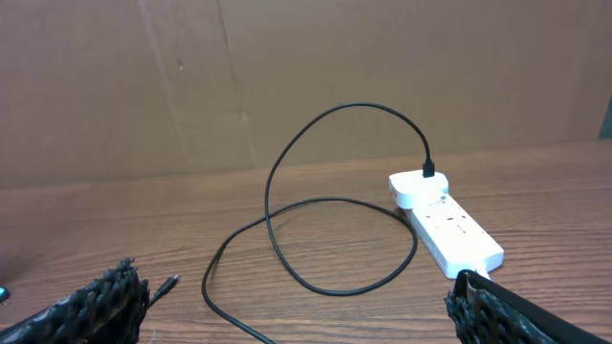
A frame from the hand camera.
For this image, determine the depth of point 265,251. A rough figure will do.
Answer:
It's about 0.40 m away.
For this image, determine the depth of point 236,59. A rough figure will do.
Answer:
It's about 0.57 m away.
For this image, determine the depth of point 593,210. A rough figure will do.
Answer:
It's about 0.39 m away.
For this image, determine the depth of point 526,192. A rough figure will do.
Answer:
It's about 0.44 m away.
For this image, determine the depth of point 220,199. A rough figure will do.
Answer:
It's about 0.55 m away.
